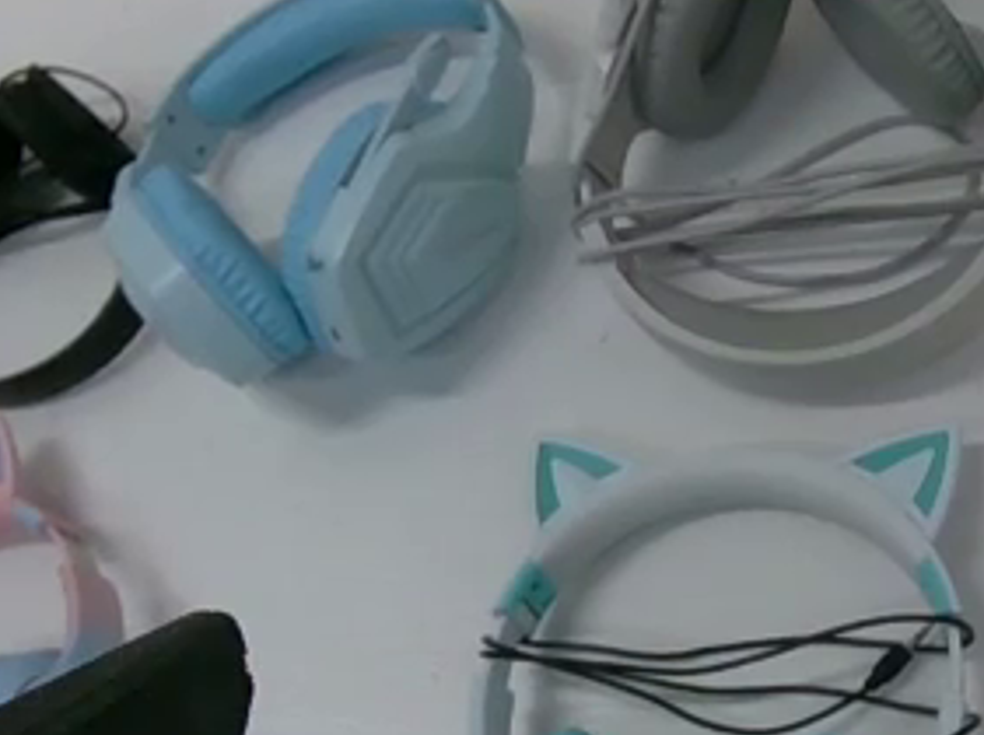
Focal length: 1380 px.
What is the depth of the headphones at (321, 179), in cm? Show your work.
Real size ≈ 18.0 cm
Opposite edges: (114, 248), (529, 110)
Size in pixels = √((529 - 114)² + (248 - 110)²) = 437 px
Depth = focal length × real size / size in pixels = 1380 × 18.0 / 437 = 56.8 cm
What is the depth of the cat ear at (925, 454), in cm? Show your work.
Real size ≈ 3.3 cm
Opposite edges: (891, 495), (948, 429)
Size in pixels = √((948 - 891)² + (495 - 429)²) = 87 px
Depth = focal length × real size / size in pixels = 1380 × 3.3 / 87 = 52.3 cm
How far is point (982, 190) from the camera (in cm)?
56.5
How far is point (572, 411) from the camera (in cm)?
58.2
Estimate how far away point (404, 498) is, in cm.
58.7
